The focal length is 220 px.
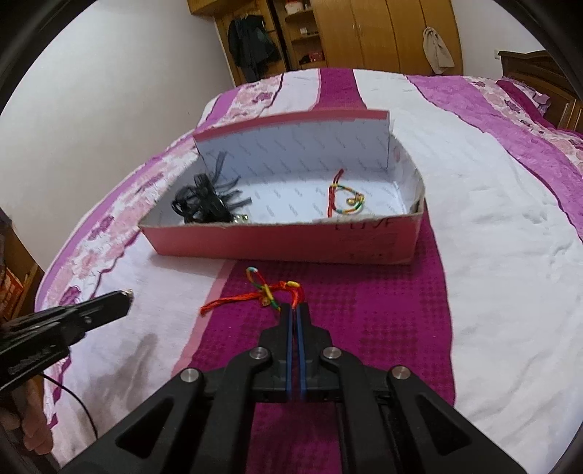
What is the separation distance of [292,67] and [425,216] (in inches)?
117.78

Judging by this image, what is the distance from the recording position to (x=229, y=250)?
0.615ft

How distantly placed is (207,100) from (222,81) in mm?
515

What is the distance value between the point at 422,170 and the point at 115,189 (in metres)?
0.820

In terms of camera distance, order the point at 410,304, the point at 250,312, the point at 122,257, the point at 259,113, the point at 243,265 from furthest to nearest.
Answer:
the point at 259,113, the point at 122,257, the point at 243,265, the point at 250,312, the point at 410,304

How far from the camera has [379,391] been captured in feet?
0.201

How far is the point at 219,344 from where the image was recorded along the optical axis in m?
0.143

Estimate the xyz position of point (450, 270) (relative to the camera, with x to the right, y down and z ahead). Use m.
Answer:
(0.122, 0.013, 0.140)

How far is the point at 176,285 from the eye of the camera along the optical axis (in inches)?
7.55

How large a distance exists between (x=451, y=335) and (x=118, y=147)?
1.967 metres

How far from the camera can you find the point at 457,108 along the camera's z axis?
513 mm

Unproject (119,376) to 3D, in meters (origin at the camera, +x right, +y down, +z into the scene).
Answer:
(-0.156, 0.112, 0.133)

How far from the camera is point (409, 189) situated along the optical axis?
190 mm

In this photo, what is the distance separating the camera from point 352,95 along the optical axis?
0.731 m

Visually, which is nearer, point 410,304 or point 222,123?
point 410,304

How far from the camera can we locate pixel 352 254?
16.1 centimetres

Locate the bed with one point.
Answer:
(492, 237)

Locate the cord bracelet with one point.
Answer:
(268, 290)

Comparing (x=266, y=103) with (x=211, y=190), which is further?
(x=266, y=103)
